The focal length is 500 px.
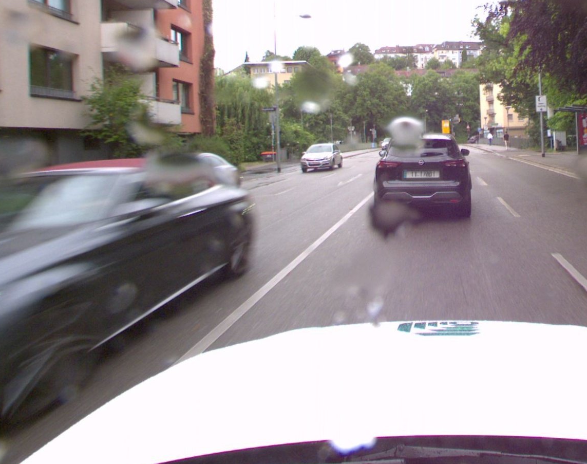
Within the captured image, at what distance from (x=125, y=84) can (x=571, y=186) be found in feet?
52.3

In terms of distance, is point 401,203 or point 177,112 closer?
point 401,203

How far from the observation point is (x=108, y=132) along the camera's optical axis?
1962 cm

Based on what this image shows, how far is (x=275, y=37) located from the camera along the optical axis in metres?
28.2

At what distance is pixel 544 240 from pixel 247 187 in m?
4.11

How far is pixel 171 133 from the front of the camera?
27.5 meters

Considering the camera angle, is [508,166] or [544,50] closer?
[544,50]

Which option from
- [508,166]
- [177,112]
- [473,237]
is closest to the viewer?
[473,237]

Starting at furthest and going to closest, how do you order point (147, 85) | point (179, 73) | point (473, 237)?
point (179, 73) > point (147, 85) > point (473, 237)

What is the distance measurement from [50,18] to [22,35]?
59.2 inches

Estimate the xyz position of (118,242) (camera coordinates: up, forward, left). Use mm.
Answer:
(-36, 4299, 1225)

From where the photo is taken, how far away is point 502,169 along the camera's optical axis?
1980cm

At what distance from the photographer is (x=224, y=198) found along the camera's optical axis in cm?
585

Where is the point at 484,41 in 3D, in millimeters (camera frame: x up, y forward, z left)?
(15215, 37219, -15520)

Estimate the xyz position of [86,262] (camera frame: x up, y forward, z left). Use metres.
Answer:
(-0.16, 3.99, 1.32)

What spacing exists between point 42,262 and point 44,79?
17.1m

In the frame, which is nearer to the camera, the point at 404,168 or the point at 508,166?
the point at 404,168

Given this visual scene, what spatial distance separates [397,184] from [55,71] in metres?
17.1

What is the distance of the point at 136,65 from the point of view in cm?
2436

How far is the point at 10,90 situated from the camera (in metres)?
17.0

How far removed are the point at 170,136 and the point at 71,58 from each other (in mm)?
4405

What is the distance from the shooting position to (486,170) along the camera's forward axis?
63.1ft

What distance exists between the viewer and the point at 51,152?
1985 cm
